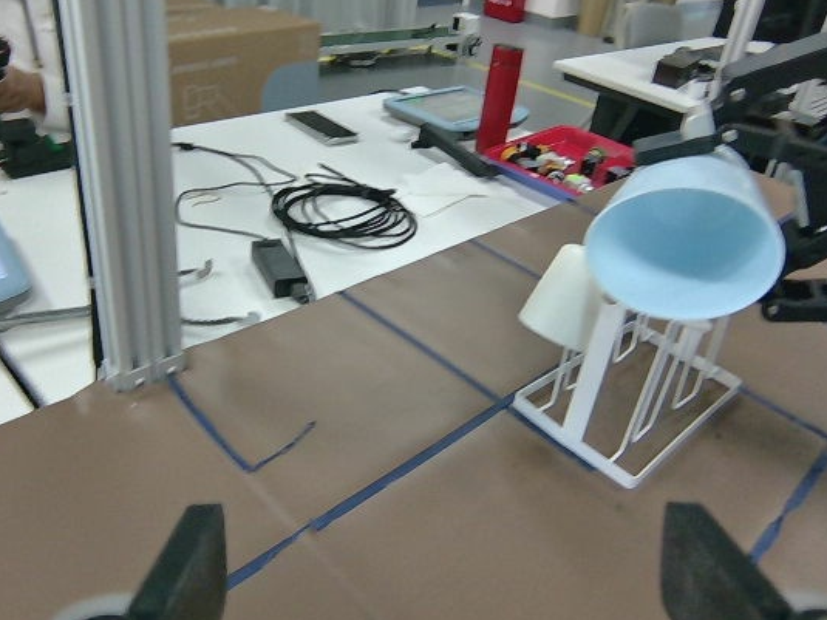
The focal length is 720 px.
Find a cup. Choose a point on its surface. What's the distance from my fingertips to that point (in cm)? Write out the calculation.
Where the fingertips would meet: pixel (450, 516), depth ≈ 16.0 cm
Cup: pixel (685, 245), depth ≈ 39.9 cm
Ahead = object depth - fingertip depth = 39.9 - 16.0 = 23.9 cm
Right of the fingertips ≈ 14.9 cm
Down from the fingertips ≈ -6.6 cm
Total distance = sqrt(ahead^2 + right^2 + down^2) = sqrt(23.9^2 + 14.9^2 + (-6.6)^2) = 28.9 cm
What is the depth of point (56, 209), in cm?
104.4
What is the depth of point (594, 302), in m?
0.626
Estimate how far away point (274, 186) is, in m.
1.208
